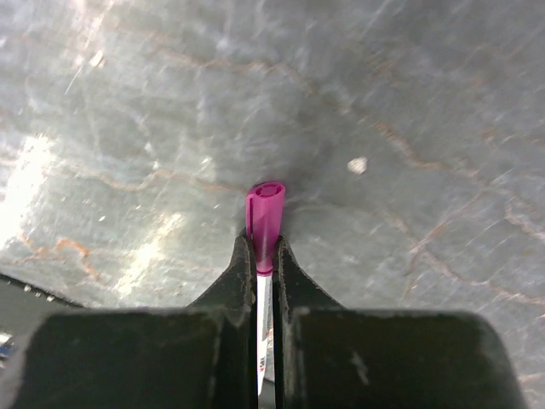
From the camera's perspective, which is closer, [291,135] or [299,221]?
[291,135]

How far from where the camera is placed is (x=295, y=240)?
0.500ft

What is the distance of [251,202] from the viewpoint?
5.23 inches

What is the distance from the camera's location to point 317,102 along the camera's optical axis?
0.116 metres

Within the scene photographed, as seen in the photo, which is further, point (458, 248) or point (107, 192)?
point (458, 248)

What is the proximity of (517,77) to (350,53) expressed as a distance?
0.193 feet

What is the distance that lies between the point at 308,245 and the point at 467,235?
74 mm

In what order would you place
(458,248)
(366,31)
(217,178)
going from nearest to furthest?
(366,31) < (217,178) < (458,248)

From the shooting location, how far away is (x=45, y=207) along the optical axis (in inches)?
5.47

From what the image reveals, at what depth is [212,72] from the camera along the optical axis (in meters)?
0.109

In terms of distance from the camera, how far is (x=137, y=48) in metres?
0.104

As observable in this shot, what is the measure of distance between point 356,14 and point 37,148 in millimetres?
121

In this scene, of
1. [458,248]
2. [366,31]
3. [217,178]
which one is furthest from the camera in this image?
[458,248]

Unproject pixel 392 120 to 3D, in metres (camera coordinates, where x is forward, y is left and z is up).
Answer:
(0.120, -0.044, 0.031)

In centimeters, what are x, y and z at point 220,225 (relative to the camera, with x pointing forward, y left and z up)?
(14.6, 2.2, -0.9)

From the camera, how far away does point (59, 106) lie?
0.114 metres

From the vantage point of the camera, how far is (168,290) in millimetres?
171

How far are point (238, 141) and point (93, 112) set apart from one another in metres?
0.052

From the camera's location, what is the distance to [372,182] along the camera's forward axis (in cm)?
13.5

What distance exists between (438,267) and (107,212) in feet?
0.516

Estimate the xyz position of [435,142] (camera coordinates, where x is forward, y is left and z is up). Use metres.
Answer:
(0.125, -0.062, 0.024)

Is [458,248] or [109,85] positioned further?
[458,248]

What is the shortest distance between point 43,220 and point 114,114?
63 millimetres
